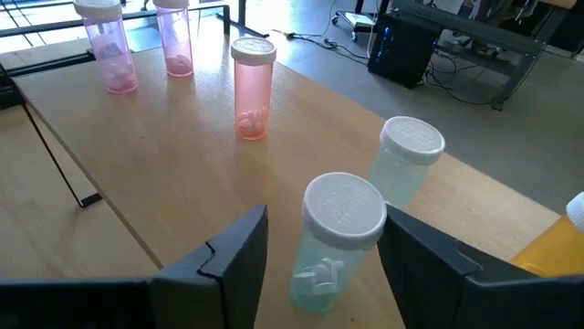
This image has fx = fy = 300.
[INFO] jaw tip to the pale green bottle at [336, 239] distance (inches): 1.1
